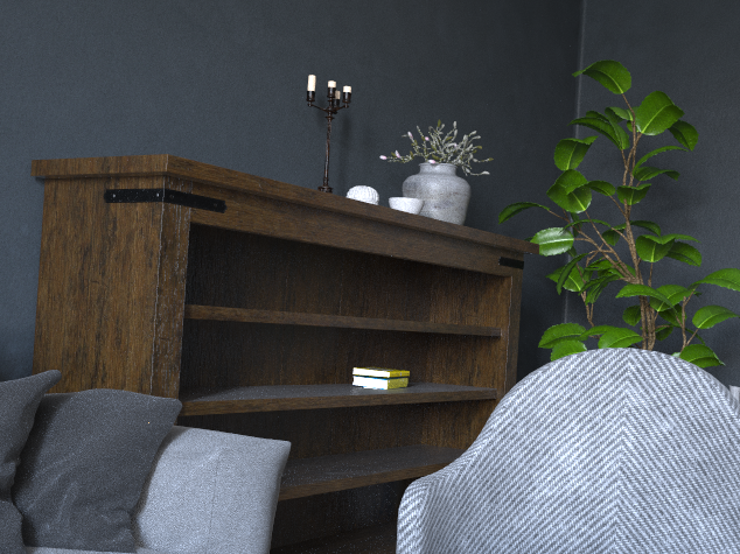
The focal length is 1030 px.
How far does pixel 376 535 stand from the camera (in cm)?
359

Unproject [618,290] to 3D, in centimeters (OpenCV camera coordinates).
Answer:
(123, 7, 508)

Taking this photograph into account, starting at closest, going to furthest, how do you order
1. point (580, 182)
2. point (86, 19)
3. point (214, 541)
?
point (214, 541) < point (86, 19) < point (580, 182)

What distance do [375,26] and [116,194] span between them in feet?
5.34

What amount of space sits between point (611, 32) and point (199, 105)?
2.85 m

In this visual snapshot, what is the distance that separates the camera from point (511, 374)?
3.83 m

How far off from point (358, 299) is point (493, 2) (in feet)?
5.35

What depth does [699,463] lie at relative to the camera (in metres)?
1.73

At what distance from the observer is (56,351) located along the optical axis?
8.31 ft

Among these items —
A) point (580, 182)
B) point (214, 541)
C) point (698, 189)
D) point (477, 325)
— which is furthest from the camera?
point (698, 189)

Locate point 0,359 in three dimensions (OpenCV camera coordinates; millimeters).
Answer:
(-877, 199, 2531)

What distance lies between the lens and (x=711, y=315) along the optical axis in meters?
3.83

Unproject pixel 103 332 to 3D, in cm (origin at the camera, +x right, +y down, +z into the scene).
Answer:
(-62, 13, 245)

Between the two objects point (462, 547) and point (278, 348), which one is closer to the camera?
point (462, 547)

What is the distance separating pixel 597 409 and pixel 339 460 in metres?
1.71

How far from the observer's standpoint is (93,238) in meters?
2.49

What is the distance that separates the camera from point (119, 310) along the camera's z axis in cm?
242

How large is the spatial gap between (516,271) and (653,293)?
0.51 metres

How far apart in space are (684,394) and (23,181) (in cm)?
166

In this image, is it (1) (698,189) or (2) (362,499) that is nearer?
(2) (362,499)

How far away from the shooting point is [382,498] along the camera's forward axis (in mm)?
3818

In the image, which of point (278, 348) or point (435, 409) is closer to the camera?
point (278, 348)

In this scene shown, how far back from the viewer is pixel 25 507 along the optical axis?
1745mm
